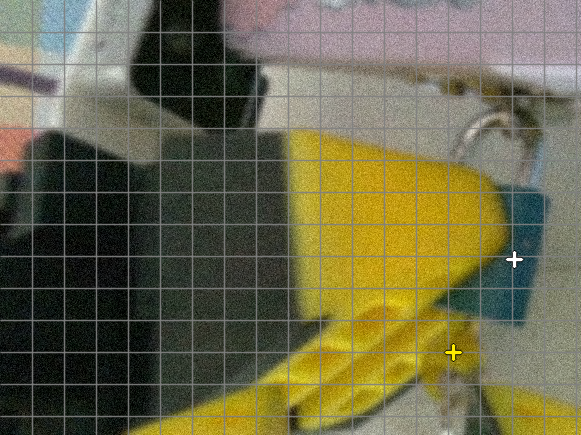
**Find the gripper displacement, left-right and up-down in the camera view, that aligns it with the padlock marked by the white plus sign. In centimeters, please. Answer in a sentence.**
To line the gripper up with the padlock marked by the white plus sign, it should move 2.5 cm to the right and 1.8 cm up.

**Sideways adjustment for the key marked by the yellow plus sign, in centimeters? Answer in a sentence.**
With respect to the gripper tips, the lateral displacement of the key marked by the yellow plus sign is 1.6 cm to the right.

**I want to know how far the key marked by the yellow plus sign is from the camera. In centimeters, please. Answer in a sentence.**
Looking through the camera, the key marked by the yellow plus sign is about 11.5 cm away.

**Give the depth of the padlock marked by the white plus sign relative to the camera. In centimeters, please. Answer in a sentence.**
The distance from the camera to the padlock marked by the white plus sign is 10.1 cm.

